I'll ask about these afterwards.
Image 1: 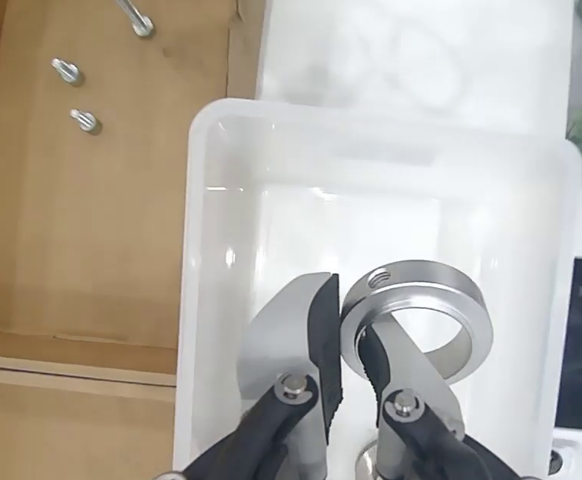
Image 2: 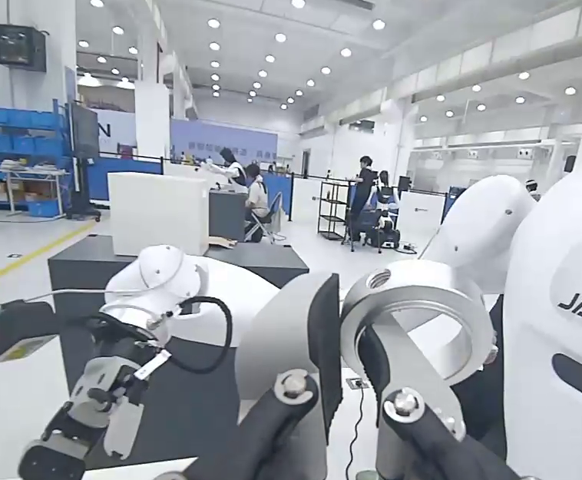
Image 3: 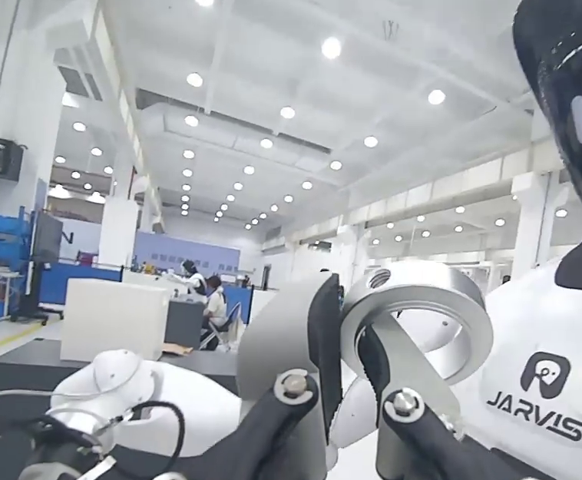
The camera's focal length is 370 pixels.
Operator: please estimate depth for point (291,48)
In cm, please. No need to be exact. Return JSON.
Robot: {"result_cm": 582}
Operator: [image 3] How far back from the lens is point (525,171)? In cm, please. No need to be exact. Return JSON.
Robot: {"result_cm": 584}
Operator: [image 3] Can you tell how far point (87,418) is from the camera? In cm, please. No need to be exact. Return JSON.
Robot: {"result_cm": 40}
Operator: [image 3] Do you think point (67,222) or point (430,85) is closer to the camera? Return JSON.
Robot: {"result": "point (430,85)"}
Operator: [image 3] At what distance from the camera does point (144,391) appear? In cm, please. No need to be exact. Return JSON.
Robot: {"result_cm": 46}
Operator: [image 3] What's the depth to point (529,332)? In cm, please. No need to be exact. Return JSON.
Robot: {"result_cm": 25}
